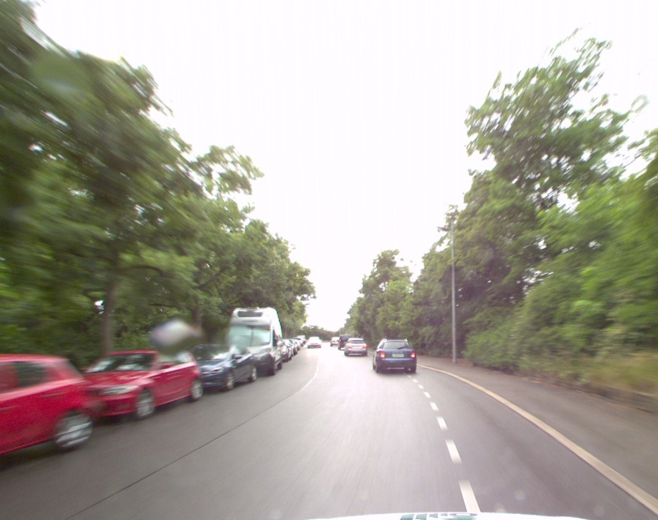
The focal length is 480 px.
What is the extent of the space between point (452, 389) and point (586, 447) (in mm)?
7302

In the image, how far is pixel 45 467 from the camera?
693cm

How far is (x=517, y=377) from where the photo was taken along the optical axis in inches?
584

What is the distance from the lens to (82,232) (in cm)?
1233

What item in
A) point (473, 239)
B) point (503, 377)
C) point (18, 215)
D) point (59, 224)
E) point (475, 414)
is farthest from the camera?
point (473, 239)

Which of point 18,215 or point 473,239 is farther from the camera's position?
point 473,239

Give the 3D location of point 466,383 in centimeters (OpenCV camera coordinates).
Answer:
(429, 375, 1393)

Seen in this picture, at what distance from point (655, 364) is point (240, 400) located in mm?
9585

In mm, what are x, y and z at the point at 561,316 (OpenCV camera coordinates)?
(6552, 1484, 12361)

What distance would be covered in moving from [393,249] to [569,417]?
1813 inches

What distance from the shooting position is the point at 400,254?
53.1 metres

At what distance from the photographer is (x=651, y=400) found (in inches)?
284

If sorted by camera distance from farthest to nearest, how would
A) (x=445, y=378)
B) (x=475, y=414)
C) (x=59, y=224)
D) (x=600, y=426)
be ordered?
(x=445, y=378)
(x=59, y=224)
(x=475, y=414)
(x=600, y=426)

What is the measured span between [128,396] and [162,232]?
611 centimetres

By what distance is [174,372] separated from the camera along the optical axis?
12076 millimetres

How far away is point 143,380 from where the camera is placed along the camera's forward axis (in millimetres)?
10684

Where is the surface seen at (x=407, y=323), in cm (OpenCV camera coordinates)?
(692, 533, 4013)

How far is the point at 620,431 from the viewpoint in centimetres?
601

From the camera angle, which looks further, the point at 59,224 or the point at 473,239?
the point at 473,239

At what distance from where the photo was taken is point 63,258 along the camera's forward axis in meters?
13.2

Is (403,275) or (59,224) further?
(403,275)

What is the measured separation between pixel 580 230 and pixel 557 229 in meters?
2.94

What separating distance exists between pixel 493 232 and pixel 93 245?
16.0 m
